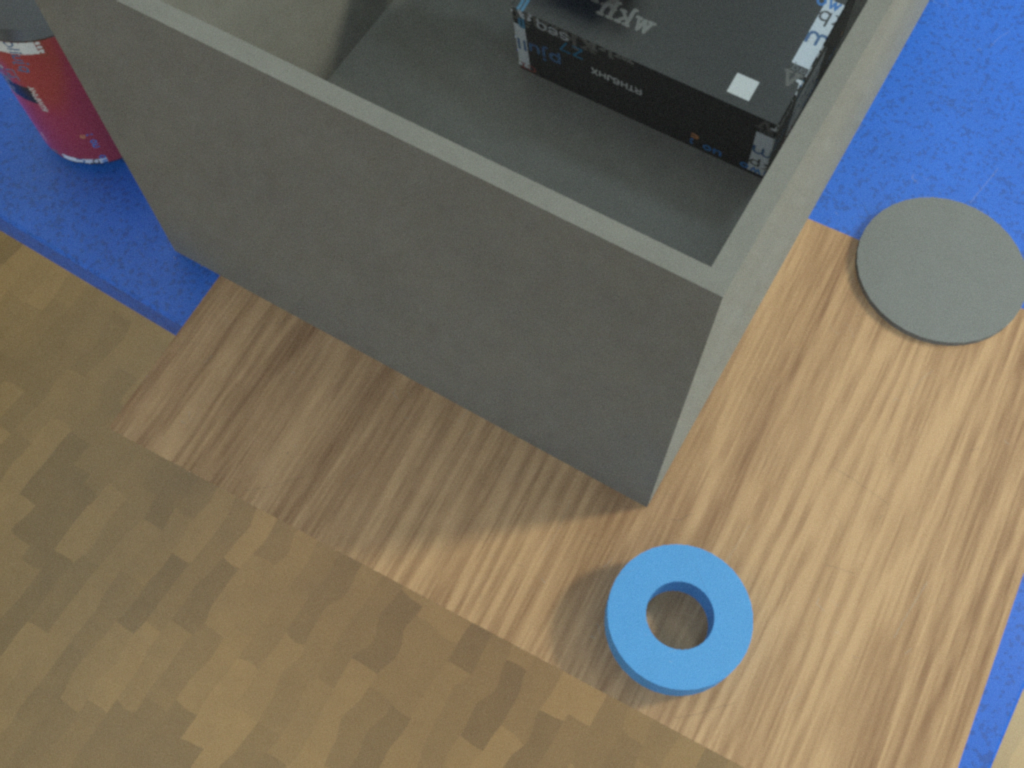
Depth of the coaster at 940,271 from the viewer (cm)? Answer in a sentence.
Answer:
Its depth is about 59.1 centimeters.
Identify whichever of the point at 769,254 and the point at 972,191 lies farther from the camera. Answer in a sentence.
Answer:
The more distant is the point at 972,191.
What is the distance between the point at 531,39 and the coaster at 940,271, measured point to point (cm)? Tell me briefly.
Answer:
Straight line: 26.4 centimeters.
